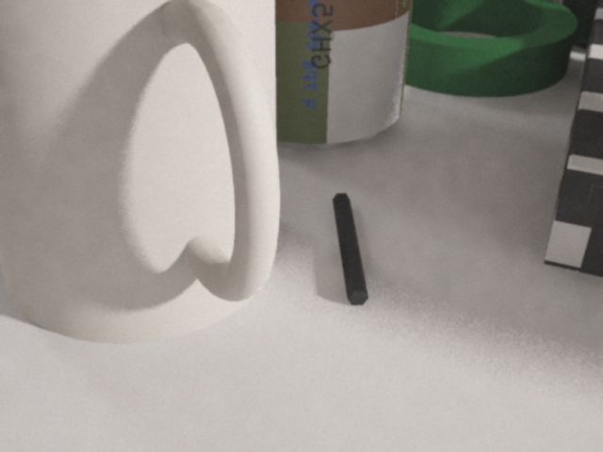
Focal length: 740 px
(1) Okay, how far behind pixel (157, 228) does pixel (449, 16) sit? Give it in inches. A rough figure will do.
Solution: 9
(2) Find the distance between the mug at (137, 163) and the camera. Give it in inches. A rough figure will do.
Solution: 7
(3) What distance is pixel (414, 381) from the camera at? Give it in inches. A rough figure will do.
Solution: 8
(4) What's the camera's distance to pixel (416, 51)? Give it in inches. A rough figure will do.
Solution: 14
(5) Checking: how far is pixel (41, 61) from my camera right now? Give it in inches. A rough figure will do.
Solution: 6
